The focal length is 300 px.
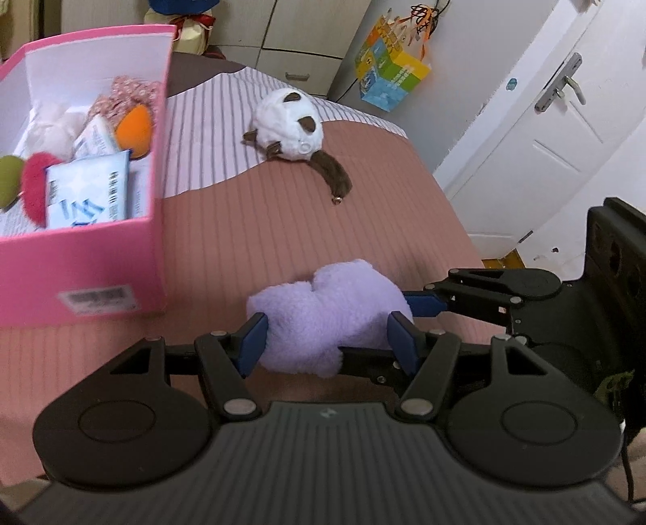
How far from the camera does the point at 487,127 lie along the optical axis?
2.072 ft

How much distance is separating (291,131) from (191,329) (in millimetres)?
207

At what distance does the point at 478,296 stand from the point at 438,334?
0.088 metres

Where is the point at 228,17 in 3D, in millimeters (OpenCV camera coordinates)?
(-307, -729, 700)

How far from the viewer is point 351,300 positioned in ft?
0.529

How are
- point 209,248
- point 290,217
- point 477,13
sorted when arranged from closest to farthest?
point 209,248 → point 290,217 → point 477,13

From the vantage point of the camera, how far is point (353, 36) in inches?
36.88

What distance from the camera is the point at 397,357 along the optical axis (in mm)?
128

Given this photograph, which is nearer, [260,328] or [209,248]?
[260,328]

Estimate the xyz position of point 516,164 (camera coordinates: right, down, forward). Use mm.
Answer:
(601, -268, 785)

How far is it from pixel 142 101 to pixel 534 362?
35.0 centimetres

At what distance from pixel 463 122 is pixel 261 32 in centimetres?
70.9

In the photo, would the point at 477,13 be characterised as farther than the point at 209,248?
Yes

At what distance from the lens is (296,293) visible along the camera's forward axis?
0.536ft

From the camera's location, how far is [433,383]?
6.6 cm

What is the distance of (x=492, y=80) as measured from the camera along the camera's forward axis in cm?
53.6

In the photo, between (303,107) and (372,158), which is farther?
(372,158)

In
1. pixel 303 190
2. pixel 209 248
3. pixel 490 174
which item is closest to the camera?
pixel 209 248

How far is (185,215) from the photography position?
0.240 metres

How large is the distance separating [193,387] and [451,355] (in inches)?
6.49

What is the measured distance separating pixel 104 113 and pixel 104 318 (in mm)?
214

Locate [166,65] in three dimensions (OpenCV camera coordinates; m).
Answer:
(-0.123, -0.143, 0.177)

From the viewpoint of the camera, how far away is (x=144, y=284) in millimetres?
144
